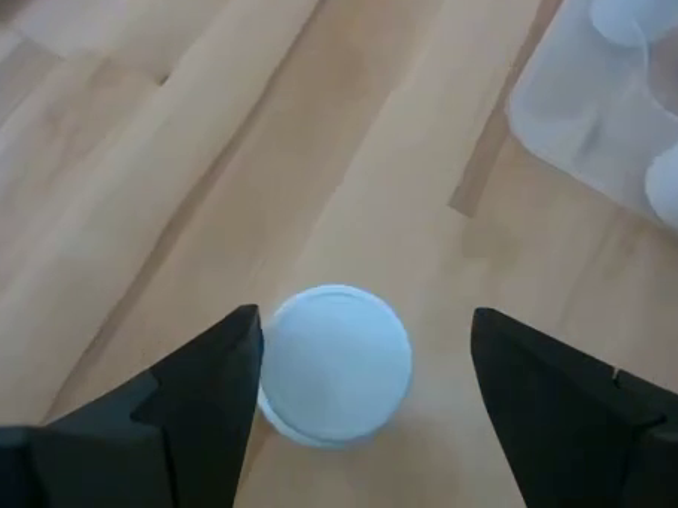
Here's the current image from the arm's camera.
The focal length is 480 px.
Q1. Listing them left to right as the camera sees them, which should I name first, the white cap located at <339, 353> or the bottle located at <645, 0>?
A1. the white cap

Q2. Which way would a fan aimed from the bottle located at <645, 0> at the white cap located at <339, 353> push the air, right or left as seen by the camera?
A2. left

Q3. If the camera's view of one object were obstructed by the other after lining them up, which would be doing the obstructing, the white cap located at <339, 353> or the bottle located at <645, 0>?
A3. the white cap

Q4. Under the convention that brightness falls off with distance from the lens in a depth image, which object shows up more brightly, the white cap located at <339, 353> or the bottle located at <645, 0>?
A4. the white cap

